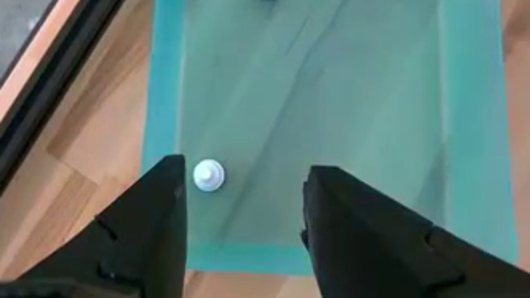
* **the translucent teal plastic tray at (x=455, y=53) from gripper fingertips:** 26.8 cm
